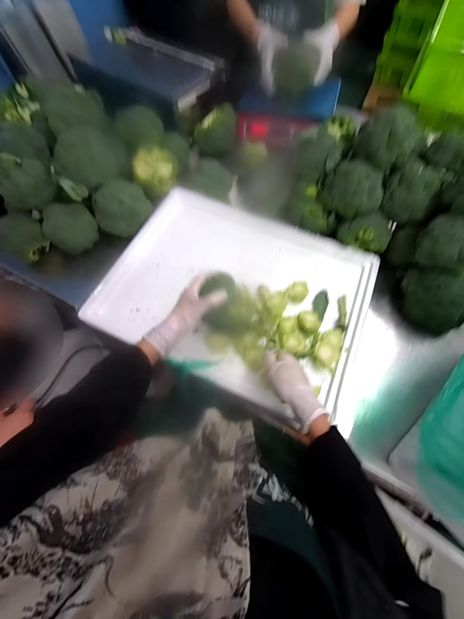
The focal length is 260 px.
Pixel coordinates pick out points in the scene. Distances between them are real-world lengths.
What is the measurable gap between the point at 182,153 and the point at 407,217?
64.0 cm

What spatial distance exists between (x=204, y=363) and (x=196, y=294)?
140mm

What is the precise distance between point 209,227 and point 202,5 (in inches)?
42.99

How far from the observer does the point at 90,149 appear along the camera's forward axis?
2.069 feet

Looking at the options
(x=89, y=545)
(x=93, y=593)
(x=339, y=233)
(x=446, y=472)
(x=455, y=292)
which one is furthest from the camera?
(x=339, y=233)

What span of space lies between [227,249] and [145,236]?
0.205 m

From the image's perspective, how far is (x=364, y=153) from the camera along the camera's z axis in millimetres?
547

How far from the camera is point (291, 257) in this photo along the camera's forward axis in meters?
0.672

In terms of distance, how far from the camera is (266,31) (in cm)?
77.1

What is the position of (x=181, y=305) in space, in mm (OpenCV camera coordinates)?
(-93, -7, 484)

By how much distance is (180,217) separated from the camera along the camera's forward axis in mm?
684

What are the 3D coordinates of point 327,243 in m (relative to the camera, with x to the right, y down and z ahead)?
(0.242, -0.167, 0.661)

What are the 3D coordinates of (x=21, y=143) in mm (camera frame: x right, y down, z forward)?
(-521, -412, 663)

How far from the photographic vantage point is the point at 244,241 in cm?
69.9

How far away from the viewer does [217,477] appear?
0.263m

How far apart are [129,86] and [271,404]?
3.830ft

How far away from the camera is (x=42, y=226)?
638 millimetres

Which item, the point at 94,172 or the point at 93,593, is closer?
the point at 93,593

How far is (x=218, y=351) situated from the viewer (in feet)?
1.761

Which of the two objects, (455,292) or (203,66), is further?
(203,66)

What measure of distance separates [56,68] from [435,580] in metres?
2.305

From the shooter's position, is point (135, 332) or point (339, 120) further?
point (339, 120)

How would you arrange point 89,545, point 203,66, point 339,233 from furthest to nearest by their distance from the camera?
point 203,66 > point 339,233 > point 89,545
